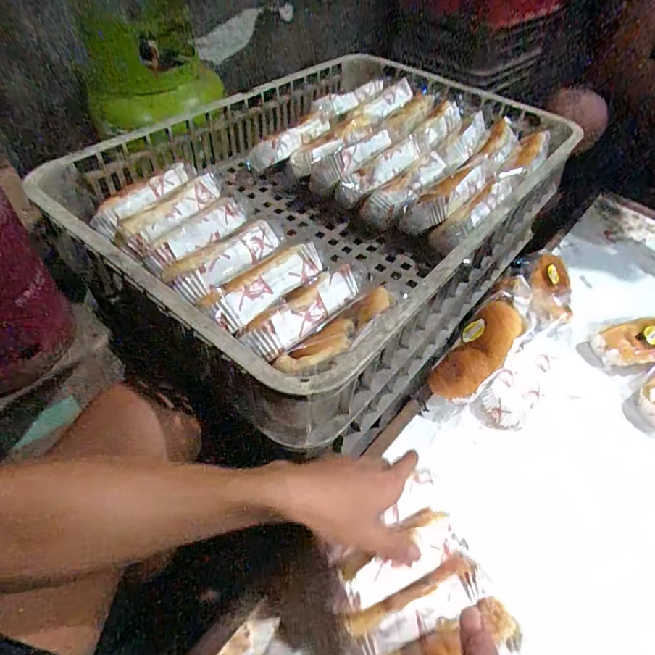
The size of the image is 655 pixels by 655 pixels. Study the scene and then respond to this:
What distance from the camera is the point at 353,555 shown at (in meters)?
0.365

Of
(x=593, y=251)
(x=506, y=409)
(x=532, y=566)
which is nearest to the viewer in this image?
(x=532, y=566)

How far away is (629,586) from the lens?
1.443ft

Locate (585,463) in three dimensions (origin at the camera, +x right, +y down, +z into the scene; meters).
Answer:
(0.313, 0.165, 0.506)

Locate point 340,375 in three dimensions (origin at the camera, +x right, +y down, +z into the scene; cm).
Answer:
(0.9, 3.4, 29.2)

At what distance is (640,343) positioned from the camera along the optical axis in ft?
1.967

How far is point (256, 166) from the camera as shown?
58.4 cm

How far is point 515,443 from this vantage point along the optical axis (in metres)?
0.524

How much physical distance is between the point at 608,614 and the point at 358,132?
62.1cm

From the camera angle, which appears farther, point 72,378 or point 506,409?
point 506,409

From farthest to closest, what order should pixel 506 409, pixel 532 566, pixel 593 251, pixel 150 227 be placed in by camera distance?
pixel 593 251, pixel 506 409, pixel 532 566, pixel 150 227

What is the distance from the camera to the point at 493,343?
0.508 m

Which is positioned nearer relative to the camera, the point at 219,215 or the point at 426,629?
the point at 426,629

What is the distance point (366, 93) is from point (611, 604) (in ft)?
2.398

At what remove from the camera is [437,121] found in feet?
1.932

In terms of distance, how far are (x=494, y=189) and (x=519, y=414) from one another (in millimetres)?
280

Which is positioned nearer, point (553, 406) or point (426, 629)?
point (426, 629)

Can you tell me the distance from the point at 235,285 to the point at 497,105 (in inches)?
21.47

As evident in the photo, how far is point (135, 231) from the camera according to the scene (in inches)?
16.50

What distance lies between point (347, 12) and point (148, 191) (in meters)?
0.409

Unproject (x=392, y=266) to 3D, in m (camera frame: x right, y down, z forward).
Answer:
(0.078, -0.073, 0.505)

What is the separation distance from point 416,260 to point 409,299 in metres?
0.171

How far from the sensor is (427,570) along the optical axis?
14.65 inches
